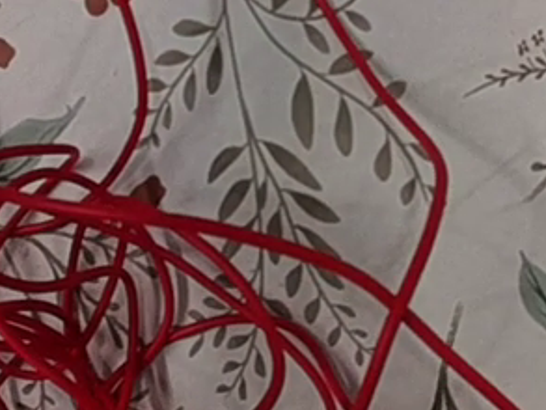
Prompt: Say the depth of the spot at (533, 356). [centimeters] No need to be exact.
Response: 11 cm

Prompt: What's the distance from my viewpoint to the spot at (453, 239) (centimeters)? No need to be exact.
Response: 11 cm

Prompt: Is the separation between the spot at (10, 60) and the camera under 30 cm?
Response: Yes

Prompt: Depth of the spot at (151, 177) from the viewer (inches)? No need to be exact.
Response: 5 in

